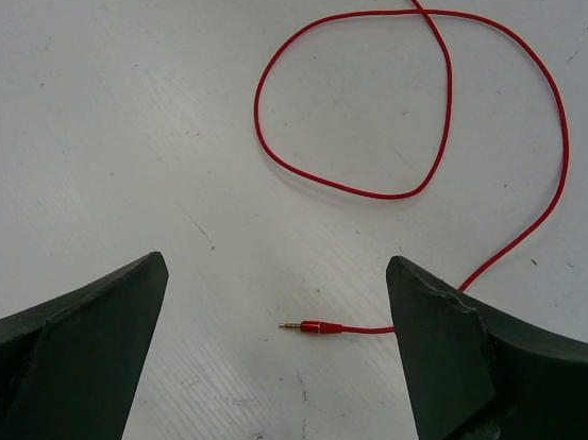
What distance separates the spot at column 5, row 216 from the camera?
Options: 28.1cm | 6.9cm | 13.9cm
28.1cm
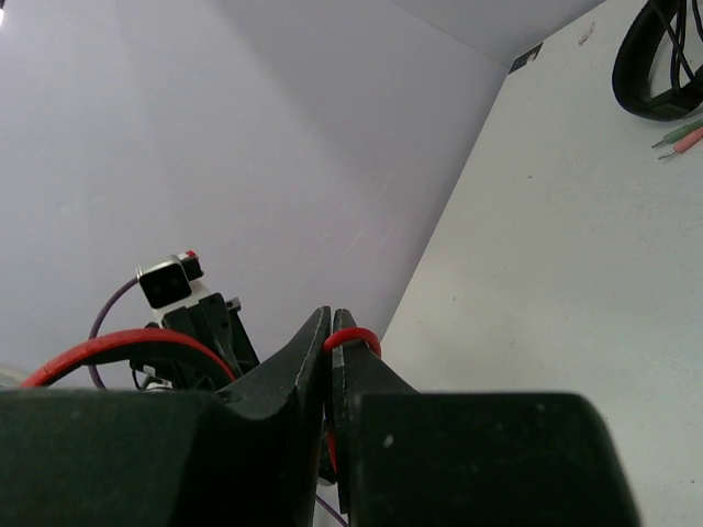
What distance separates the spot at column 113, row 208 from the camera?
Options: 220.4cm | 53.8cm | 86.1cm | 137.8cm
86.1cm
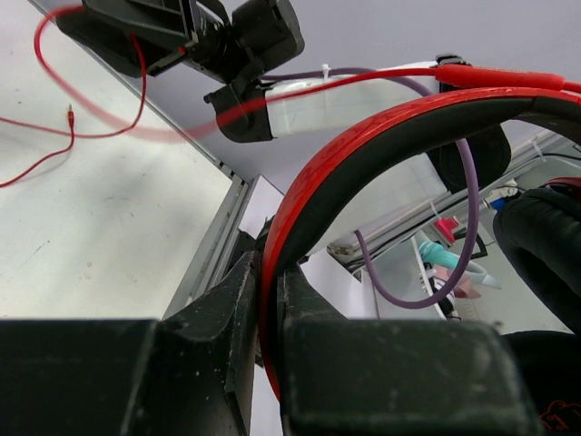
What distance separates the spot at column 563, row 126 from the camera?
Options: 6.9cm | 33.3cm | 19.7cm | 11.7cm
11.7cm
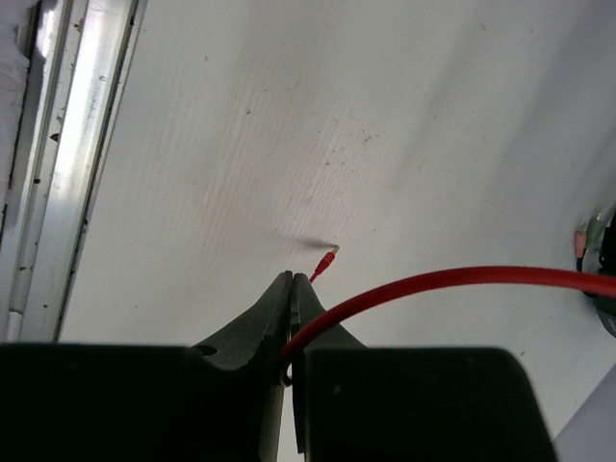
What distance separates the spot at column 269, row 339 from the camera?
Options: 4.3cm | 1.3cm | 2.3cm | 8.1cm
8.1cm
